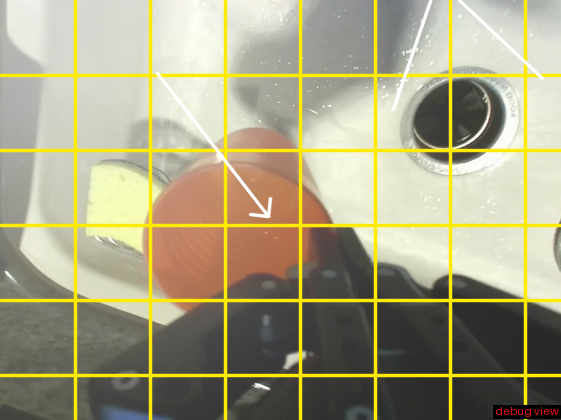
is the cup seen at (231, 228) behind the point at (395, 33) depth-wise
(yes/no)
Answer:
no
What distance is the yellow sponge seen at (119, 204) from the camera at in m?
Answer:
0.347 m
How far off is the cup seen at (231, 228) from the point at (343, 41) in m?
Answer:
0.292 m
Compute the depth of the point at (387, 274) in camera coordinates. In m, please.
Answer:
0.129 m
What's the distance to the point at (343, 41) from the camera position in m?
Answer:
0.435 m
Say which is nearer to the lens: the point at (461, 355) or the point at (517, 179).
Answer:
the point at (461, 355)
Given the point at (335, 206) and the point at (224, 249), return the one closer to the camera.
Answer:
the point at (224, 249)
